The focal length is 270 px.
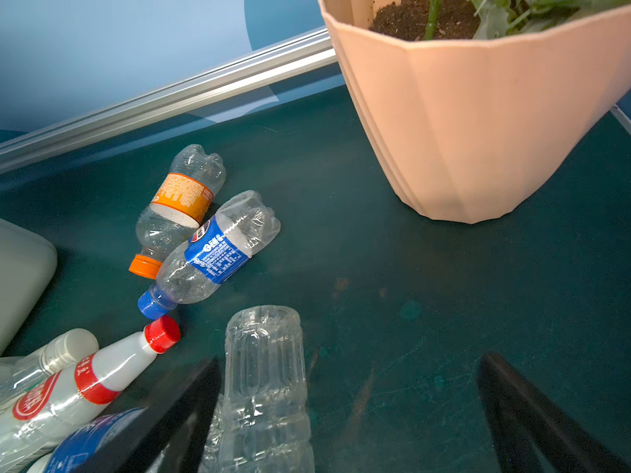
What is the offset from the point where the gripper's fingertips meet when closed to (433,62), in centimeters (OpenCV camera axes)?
(4.1, -11.2, 0.5)

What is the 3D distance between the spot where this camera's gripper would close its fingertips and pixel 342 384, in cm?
15.1

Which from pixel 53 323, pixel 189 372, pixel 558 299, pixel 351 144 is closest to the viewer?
pixel 558 299

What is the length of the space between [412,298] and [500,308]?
7.0 centimetres

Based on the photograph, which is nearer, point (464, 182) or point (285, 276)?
point (464, 182)

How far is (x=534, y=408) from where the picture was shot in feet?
0.22

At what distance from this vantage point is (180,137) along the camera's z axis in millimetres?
482

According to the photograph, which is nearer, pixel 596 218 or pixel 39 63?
pixel 596 218

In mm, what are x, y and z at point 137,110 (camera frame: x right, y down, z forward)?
(-245, -166, 384)

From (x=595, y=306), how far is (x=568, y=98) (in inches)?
6.57

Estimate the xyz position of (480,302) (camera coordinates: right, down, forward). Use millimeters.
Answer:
(139, 51, 215)

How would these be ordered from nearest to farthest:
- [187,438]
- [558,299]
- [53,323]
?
[187,438]
[558,299]
[53,323]

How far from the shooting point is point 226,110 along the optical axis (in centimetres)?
44.3

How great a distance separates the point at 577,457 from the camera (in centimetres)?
5.5

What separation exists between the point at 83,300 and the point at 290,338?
0.32 metres

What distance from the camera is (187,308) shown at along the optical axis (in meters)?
0.32

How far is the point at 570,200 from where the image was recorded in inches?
8.58

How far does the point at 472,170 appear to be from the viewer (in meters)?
0.16

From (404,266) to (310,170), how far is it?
170mm

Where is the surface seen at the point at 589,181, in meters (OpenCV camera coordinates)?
(0.253, -0.047, 0.218)

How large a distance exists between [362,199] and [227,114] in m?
0.29

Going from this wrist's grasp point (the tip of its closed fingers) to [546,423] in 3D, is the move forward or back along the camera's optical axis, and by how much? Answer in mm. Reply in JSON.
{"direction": "back", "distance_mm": 35}

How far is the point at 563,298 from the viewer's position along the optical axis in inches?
7.65

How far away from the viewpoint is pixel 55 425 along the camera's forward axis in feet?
0.87

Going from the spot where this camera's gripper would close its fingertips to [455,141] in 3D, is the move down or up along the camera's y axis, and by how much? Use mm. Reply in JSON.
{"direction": "up", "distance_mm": 93}

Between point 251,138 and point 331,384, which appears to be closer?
point 331,384

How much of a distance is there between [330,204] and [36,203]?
22.58 inches
